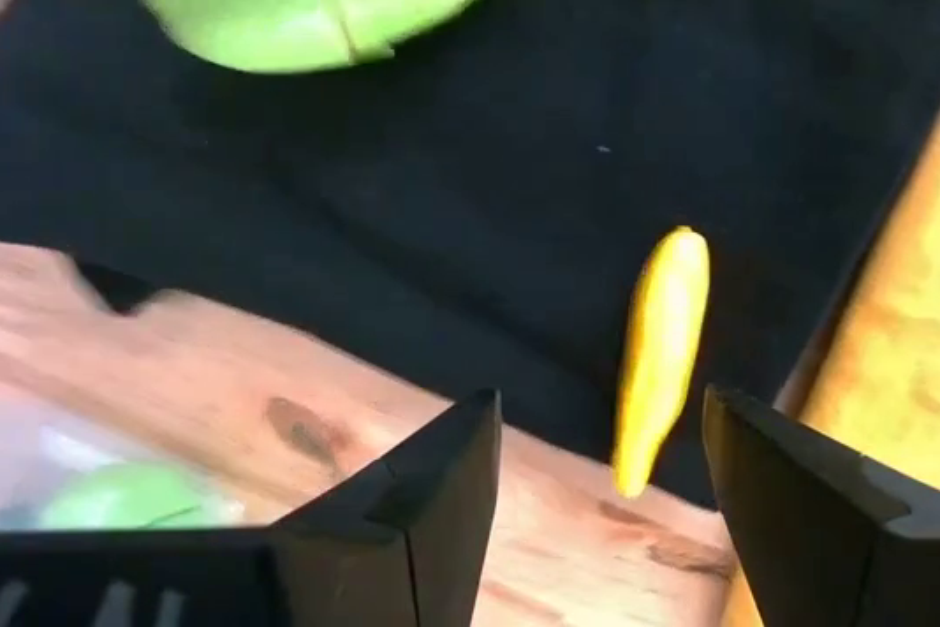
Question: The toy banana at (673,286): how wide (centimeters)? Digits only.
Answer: 1.7

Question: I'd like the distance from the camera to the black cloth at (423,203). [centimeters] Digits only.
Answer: 14.9

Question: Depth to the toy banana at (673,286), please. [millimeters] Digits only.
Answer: 136

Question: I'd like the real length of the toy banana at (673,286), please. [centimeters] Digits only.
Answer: 6.7

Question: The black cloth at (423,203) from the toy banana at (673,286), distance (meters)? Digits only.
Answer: 0.067

